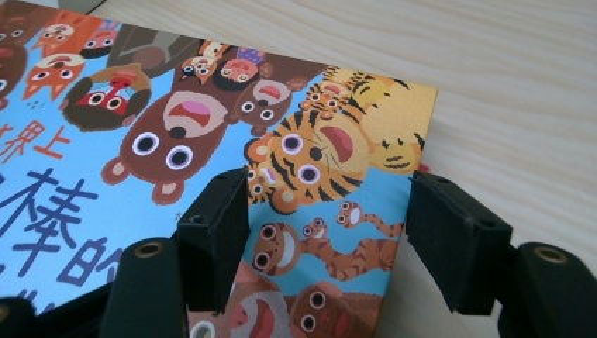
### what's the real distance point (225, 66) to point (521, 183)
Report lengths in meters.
0.143 meters.

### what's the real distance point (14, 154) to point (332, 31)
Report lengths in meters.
0.174 meters.

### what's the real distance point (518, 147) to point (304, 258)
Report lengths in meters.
0.120 meters.

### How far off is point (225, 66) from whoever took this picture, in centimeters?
14.1 centimeters.

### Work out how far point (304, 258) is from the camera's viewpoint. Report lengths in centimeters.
9.0 centimeters.

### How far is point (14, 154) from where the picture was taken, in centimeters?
11.9 centimeters.

